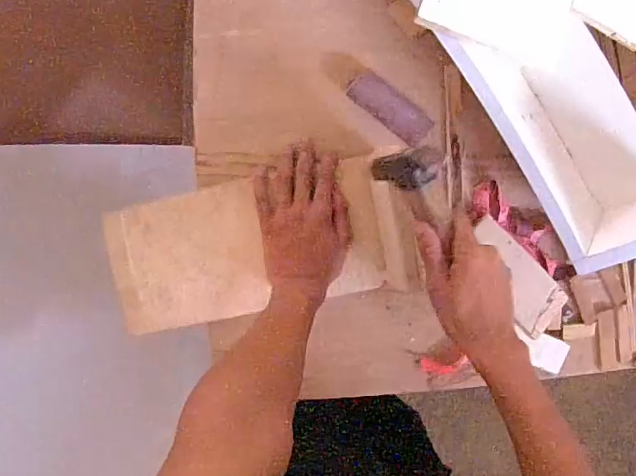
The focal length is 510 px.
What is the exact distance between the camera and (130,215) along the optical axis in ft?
1.87

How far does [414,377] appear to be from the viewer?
0.60 metres

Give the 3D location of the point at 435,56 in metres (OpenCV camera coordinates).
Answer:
(0.138, -0.225, 0.584)

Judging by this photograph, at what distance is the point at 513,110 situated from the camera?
0.49 metres

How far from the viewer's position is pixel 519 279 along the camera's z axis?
1.897 feet

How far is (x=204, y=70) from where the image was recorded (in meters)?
0.59

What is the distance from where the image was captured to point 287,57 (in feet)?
1.91

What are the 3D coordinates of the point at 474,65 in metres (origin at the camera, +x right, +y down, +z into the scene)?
(0.152, -0.178, 0.479)

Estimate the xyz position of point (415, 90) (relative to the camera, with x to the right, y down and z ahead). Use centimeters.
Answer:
(11.2, -17.7, 58.4)

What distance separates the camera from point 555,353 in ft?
1.94

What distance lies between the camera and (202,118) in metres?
0.59

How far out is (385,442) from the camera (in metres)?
0.54
